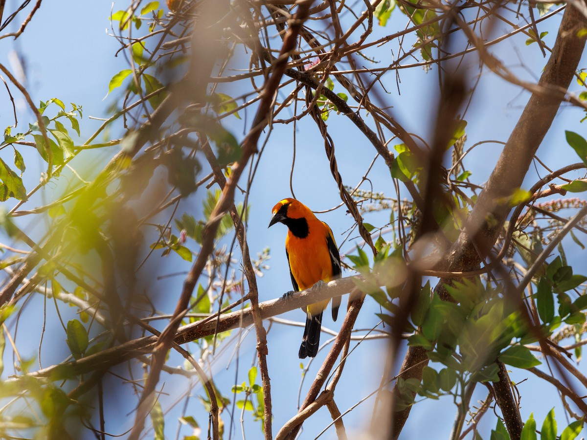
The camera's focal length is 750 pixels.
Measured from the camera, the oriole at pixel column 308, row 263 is 90 centimeters away.
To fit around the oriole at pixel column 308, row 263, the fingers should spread 6 centimeters.
